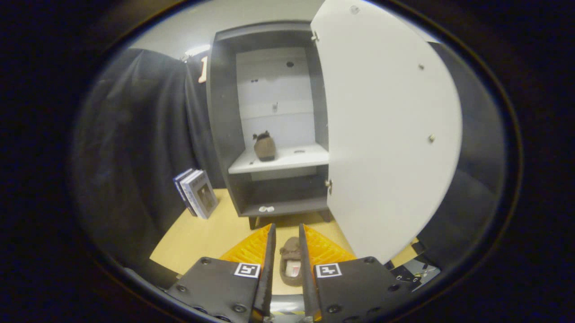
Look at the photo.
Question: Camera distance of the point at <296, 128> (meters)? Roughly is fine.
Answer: around 0.68 meters

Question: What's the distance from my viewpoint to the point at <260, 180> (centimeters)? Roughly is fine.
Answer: around 77 centimeters

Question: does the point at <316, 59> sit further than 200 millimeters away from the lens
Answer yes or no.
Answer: yes

